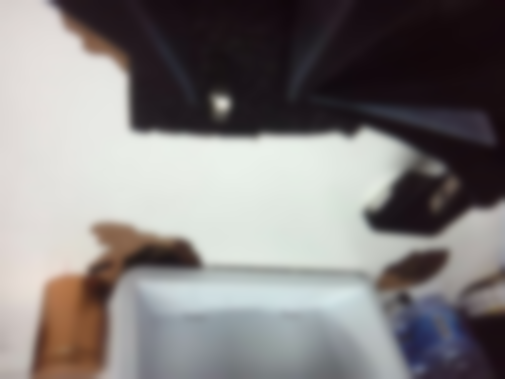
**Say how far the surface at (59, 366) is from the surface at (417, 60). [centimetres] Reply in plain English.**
Around 26.2 centimeters.

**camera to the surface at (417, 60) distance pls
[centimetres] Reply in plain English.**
Roughly 12.3 centimeters from the viewpoint.

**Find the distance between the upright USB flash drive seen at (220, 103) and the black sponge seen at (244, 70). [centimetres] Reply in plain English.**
roughly 2.0 centimeters

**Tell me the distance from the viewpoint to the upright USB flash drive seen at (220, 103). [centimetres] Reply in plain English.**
Close to 11.6 centimeters.

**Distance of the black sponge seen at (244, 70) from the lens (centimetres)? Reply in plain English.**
The black sponge seen at (244, 70) sits about 12.8 centimeters away.

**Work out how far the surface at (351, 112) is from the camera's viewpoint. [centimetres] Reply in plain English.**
Approximately 13.2 centimeters.

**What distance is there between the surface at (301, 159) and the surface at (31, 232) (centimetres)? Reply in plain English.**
The distance is about 17.4 centimeters.

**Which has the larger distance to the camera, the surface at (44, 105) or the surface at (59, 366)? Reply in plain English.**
The surface at (59, 366).

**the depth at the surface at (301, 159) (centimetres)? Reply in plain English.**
About 22.2 centimeters from the camera.

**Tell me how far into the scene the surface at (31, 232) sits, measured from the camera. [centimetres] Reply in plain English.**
Roughly 22.3 centimeters.

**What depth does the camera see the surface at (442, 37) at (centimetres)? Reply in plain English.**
It's roughly 12.3 centimeters from the lens.

